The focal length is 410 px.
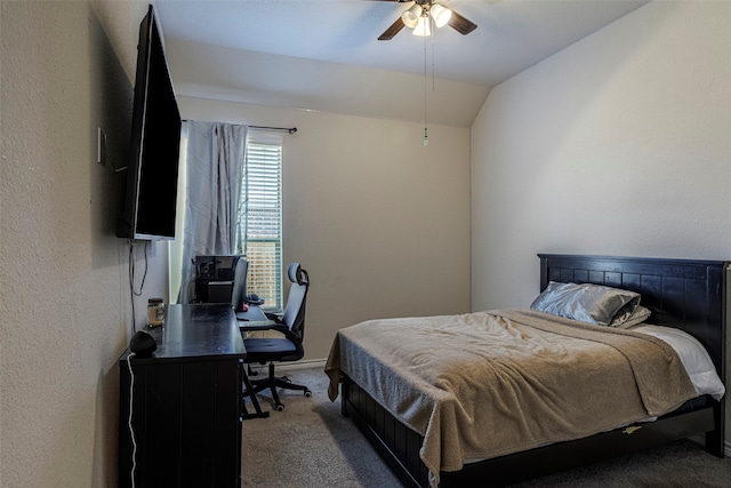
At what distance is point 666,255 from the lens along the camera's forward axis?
2.81m

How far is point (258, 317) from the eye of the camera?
3.13 metres

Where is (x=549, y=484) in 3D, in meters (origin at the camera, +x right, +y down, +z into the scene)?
(0.95, 1.24, 2.13)

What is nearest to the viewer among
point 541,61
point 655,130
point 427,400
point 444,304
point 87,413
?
point 87,413

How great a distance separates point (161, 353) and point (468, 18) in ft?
9.94

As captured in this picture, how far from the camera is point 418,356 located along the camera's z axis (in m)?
2.18

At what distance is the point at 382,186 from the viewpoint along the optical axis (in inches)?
179

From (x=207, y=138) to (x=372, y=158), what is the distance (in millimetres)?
1690

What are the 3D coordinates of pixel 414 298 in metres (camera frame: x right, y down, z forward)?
(0.55, 0.62, 4.68)

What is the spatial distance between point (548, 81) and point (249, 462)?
387cm

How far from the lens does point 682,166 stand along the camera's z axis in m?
2.73

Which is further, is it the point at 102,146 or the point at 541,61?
the point at 541,61

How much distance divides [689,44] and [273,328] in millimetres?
3376

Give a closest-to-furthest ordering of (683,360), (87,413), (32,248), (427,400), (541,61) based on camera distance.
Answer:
(32,248) → (87,413) → (427,400) → (683,360) → (541,61)

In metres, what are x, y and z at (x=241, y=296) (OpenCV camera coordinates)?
(-1.00, 0.42, 3.33)

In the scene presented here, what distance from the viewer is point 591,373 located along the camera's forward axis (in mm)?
2088

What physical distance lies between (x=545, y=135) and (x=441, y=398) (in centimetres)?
298

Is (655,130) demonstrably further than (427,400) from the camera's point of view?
Yes

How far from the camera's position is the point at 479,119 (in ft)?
15.5

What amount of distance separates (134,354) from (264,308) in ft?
8.87

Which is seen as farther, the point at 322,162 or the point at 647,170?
the point at 322,162

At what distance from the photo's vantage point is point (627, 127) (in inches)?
122

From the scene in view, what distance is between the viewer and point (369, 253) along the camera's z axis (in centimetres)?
449
